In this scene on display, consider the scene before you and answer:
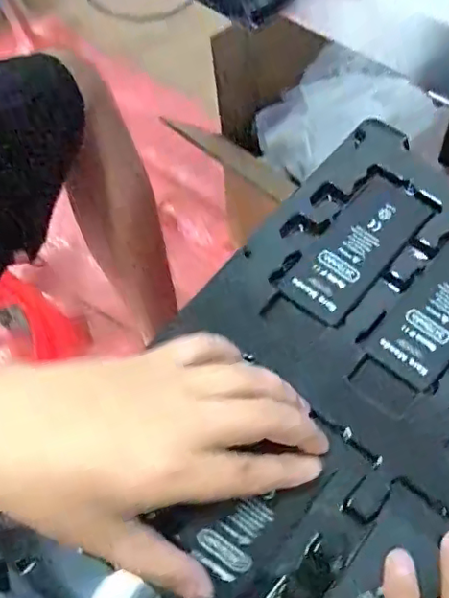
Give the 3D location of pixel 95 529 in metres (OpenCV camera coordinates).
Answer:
(-0.054, 0.097, 0.230)

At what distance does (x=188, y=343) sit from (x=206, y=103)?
104.9 cm

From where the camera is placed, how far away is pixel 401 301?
12.24 inches

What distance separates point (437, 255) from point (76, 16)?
1.621 metres

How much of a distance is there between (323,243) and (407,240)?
1.94 inches

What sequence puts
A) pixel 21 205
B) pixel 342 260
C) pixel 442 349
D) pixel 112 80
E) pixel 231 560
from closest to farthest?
pixel 231 560 < pixel 442 349 < pixel 342 260 < pixel 21 205 < pixel 112 80

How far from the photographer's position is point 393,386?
28.9cm

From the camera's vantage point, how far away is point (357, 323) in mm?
308

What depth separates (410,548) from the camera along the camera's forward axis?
244 mm

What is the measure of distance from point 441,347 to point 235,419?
0.426ft

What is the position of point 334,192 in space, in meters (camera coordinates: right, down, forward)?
(0.068, -0.062, 0.348)

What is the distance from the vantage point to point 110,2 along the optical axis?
1581 mm

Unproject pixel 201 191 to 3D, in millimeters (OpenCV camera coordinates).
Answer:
(-37, -207, 1204)

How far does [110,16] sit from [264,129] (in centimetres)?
88.8

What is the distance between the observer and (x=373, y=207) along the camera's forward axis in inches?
13.49

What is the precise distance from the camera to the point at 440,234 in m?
0.324

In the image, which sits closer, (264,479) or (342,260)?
(264,479)

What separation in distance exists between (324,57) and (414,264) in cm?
67.7

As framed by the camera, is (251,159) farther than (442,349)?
Yes

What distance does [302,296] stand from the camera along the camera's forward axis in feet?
1.055

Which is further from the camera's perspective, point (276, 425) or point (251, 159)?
point (251, 159)

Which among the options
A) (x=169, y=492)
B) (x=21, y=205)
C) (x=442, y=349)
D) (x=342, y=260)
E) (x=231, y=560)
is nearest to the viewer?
(x=169, y=492)

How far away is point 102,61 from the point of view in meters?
1.363
